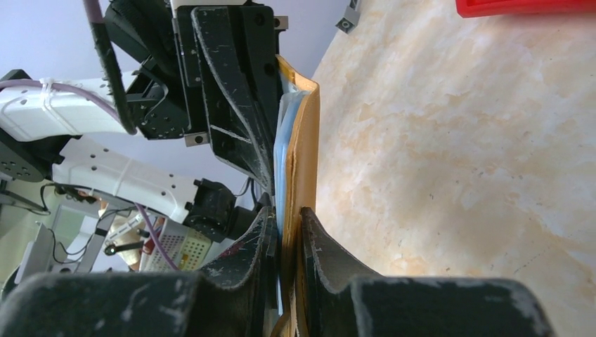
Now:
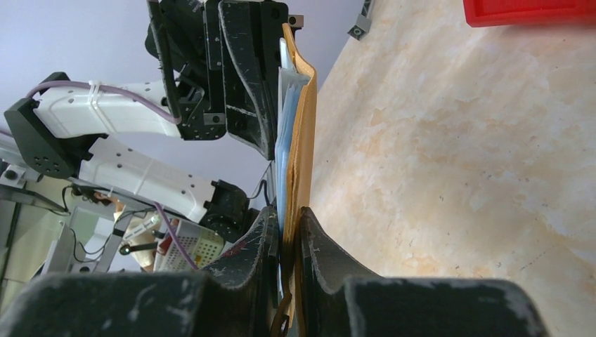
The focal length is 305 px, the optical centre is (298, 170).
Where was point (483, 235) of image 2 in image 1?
[475, 235]
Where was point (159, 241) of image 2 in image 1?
[145, 240]
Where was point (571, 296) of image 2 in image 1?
[567, 301]
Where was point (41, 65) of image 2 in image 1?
[14, 57]
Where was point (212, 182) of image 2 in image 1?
[195, 182]
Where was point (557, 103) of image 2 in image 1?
[552, 96]
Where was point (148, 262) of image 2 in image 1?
[135, 262]
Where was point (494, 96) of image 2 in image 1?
[486, 90]
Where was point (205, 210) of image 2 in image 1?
[187, 212]
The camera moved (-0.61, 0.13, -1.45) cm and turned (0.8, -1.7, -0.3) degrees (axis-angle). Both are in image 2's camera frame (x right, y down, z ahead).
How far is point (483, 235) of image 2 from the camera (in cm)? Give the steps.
Same point in image 1: (475, 235)
Lens distortion: small
Corrected for the turn = (475, 235) rotated by (-0.8, 1.7, 0.3) degrees = (488, 242)
Shift in y = 242 - 235 = 7 px, too small to triangulate
Estimated depth ≈ 21.8 cm
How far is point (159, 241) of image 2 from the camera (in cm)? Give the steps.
Same point in image 1: (145, 240)
Lens distortion: small
Corrected for the turn = (145, 240) rotated by (-0.8, 1.7, 0.3) degrees = (155, 243)
Shift in x = 155 - 159 = -4 px, too small to triangulate
Estimated depth ≈ 96.7 cm
